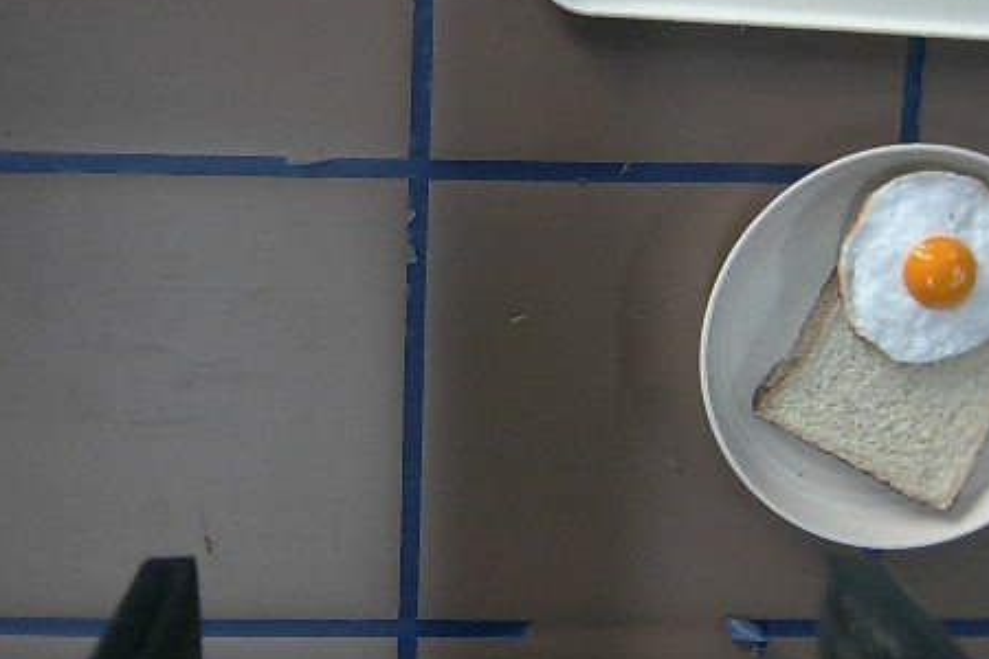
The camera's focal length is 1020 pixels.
Query: Compared with the plate at <774, 273>, is the fried egg further right or left in the photo?
Result: right
Query: with the fried egg as reference, is the bread up or down in the image
Result: down
Query: What vertical direction in the picture is the bread from the plate at <774, 273>, up or down?
Result: down
Query: Please indicate whether the gripper jaws are to the right or left of the bread in the image.
Result: left
Query: Is it true that advancing the gripper 65 centimeters would make its fingertips overshoot the fried egg? (yes/no)
Result: yes
